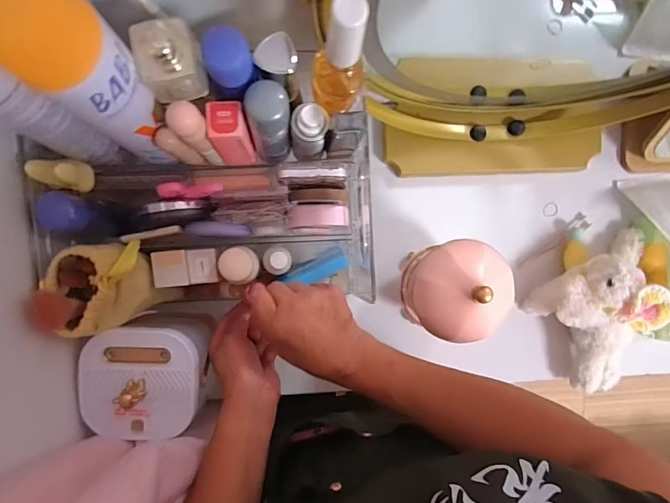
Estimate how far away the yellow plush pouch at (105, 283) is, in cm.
40.9
